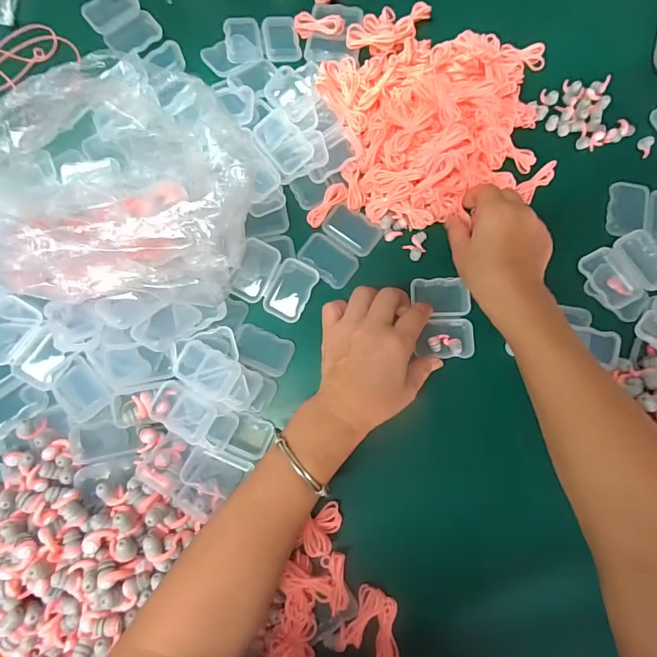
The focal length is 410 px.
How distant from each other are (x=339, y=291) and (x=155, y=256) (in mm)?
167

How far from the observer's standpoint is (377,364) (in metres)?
0.33

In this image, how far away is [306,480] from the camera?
0.29 meters

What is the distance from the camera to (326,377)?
1.122 feet

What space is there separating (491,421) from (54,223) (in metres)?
0.40

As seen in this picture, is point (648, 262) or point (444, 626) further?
point (648, 262)

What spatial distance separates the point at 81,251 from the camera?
28.7cm

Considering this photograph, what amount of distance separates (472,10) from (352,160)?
340 mm

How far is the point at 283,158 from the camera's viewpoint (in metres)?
0.41

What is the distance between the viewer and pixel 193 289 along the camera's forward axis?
0.36 metres

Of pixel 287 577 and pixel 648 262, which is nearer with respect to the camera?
pixel 287 577

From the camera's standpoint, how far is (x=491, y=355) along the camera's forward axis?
1.248 feet

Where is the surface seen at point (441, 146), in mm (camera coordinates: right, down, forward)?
(97, -157, 361)

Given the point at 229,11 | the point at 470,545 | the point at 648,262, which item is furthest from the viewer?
the point at 229,11

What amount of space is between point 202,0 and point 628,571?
2.208 feet

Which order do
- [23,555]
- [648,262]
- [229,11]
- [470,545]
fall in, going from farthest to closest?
[229,11], [648,262], [470,545], [23,555]

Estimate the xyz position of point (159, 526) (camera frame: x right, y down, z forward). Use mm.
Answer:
(-133, 156, 321)

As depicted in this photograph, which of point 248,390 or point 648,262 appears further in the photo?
point 648,262

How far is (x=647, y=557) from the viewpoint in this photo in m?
0.24

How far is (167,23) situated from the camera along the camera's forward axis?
48.5 cm

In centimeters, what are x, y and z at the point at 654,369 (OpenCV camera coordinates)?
(28.4, 3.6, 37.0)

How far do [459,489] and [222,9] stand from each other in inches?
23.50

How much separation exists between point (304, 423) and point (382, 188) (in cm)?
22.6
